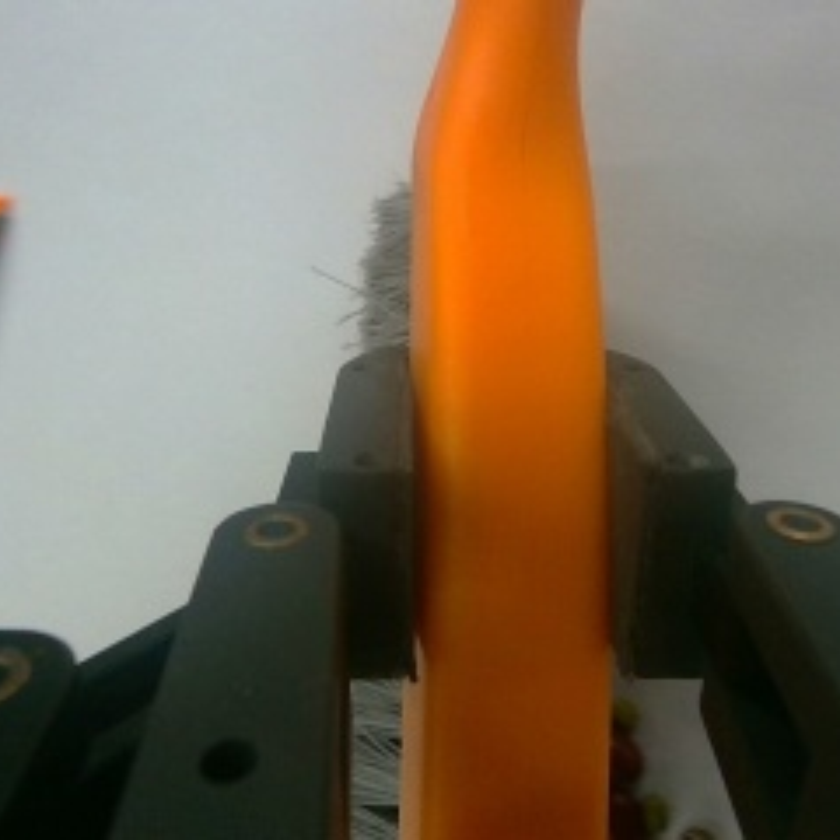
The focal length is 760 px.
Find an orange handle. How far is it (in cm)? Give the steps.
Location: (505, 708)
Edges: (417, 418), (602, 421)
Span in the image = sqrt((602 - 417)^2 + (421 - 418)^2) = 185 px
Physical span: about 2.1 cm
Depth = focal length * physical span / span in the image = 760 * 2.1 / 185 = 8.6 cm
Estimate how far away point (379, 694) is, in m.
0.126
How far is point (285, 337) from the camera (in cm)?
17.4
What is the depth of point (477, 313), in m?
0.084
